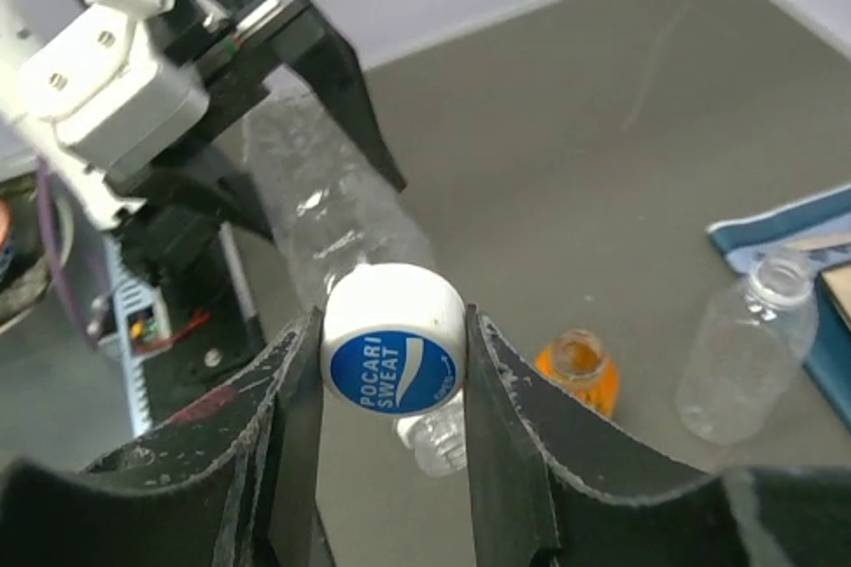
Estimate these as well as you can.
Prompt: With a depth crop keeping only points farther than some threshold, which of the bottle at (755,338) or the white cap at (393,329) could be kept while the other is removed?
A: the white cap
B: the bottle
Response: B

Prompt: Does moving the bottle at (755,338) to the image centre require increasing its x-coordinate?
A: no
B: yes
Response: A

Prompt: Leaving out the nearer of the white cap at (393,329) and the bottle at (755,338) to the camera, is the white cap at (393,329) the one left?
A: yes
B: no
Response: B

